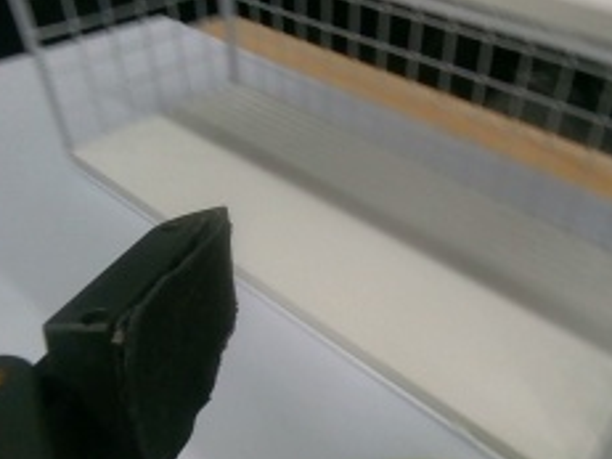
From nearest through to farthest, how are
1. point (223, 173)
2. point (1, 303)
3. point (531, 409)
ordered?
1. point (531, 409)
2. point (1, 303)
3. point (223, 173)

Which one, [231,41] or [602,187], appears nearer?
[602,187]

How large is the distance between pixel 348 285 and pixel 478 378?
0.088 meters

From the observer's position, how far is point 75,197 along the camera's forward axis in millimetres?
418

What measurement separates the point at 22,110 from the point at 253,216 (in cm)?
26.5

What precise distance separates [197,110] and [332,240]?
195mm

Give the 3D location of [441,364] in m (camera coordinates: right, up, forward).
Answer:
(0.067, -0.066, 0.276)

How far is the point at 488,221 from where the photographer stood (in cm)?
35.6

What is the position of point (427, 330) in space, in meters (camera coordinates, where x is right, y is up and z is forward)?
(0.064, -0.052, 0.292)

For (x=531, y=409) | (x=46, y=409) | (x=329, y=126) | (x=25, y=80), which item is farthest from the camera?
(x=25, y=80)

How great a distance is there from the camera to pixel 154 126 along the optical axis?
463 mm

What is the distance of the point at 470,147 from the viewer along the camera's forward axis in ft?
1.448

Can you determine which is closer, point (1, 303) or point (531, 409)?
point (531, 409)

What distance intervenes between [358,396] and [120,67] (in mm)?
428

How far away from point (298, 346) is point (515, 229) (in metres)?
0.154

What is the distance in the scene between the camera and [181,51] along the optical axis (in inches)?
23.46

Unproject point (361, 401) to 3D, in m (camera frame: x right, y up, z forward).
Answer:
(0.028, -0.084, 0.280)

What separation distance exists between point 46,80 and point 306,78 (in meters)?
0.220

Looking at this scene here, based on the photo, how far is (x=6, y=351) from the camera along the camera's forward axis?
317 millimetres

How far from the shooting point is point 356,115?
18.76 inches

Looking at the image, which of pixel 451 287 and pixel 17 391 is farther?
pixel 451 287

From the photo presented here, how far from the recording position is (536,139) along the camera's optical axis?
1.593 feet

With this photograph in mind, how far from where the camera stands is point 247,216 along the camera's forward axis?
1.219 feet
